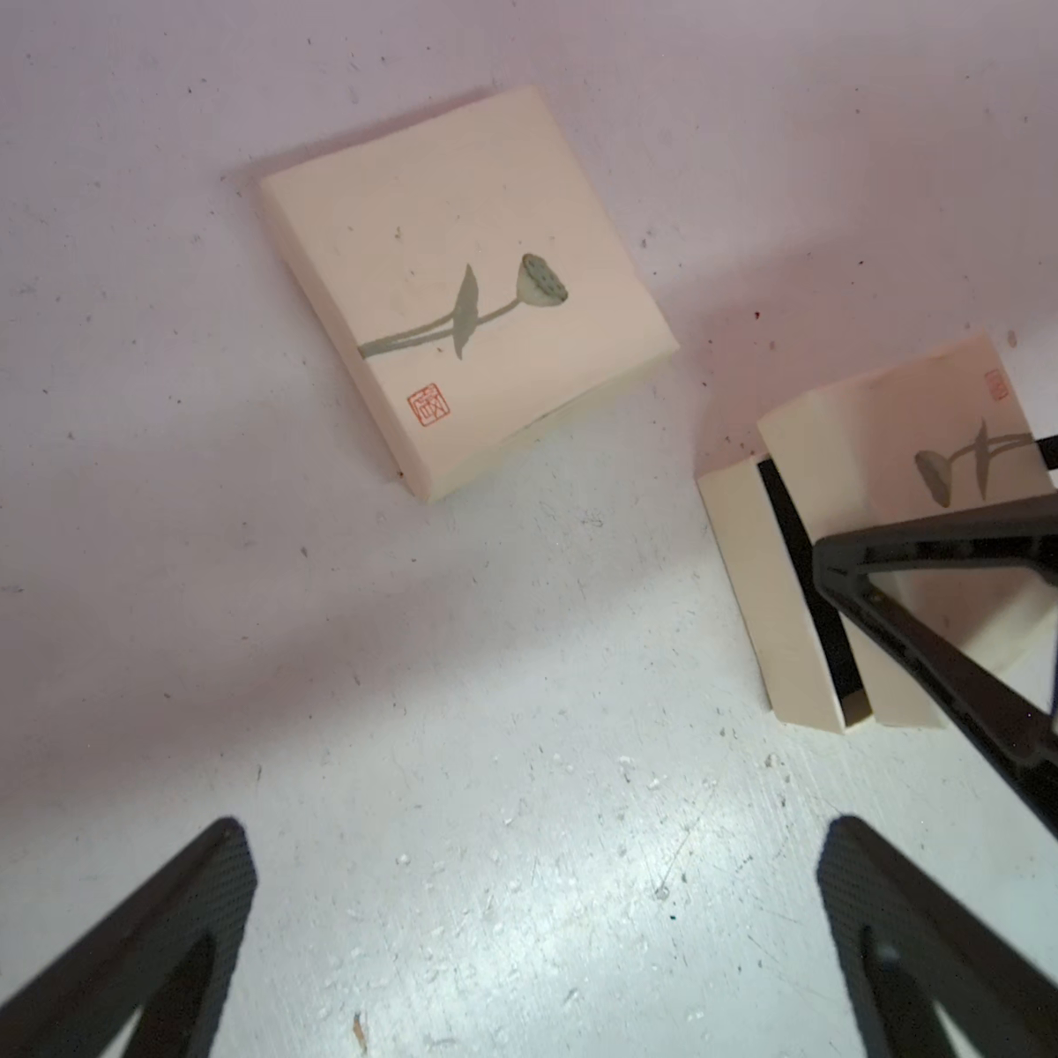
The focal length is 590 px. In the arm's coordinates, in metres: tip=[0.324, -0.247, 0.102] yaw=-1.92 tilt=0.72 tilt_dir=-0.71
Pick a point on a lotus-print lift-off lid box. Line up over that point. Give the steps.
Lotus-print lift-off lid box: at (451, 248)
Where the gripper would land: (447, 759)
Error right in the image ≈ -0.008 m
Error up in the image ≈ 0.131 m
Image right, in the arm's axes = (cos(yaw), sin(yaw)) = (cos(-1.92), sin(-1.92)) = (-0.342, -0.940)
Image up, in the arm's axes = (-sin(yaw), cos(yaw)) = (0.940, -0.342)
Move = error right · image right + error up · image up = -0.008 · (-0.342, -0.940) + 0.131 · (0.940, -0.342) = (0.126, -0.037) m
Goal = tip + move = (0.324, -0.247) + (0.126, -0.037) = (0.450, -0.284) m
Distance to move = √(0.126² + (-0.037)²) = 0.131 m
Lined up already (within 0.02 m)? 0.131 ≥ 0.02, so no
